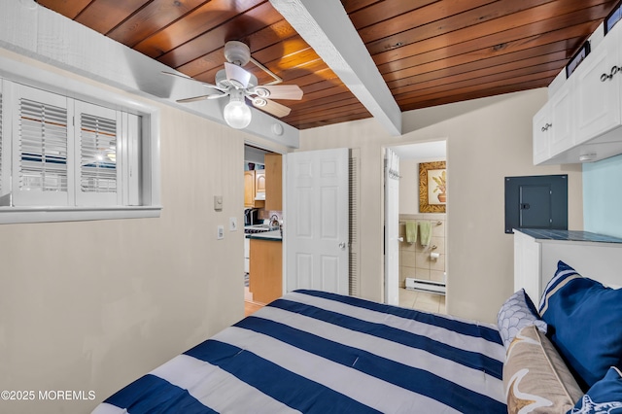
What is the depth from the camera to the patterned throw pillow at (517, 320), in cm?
119.7
